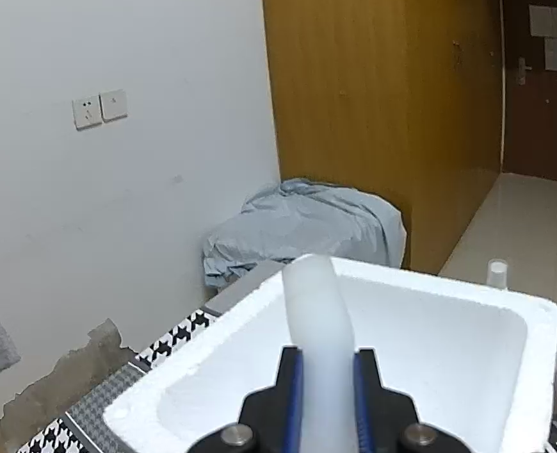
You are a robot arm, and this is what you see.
1. Looking at this photo, what's the depth of the white foam strip seen at (319,386)?
11.6 cm
2. Looking at this photo, what's the depth of the open foam box seen at (213,379)?
18.7 cm
3. Looking at this photo, what's the depth of pixel (246,264)?
123.9 cm
4. Looking at this photo, what's the depth of pixel (50,43)?
84.1 cm
5. Looking at this photo, what's the depth of pixel (121,421)?
14.8 cm
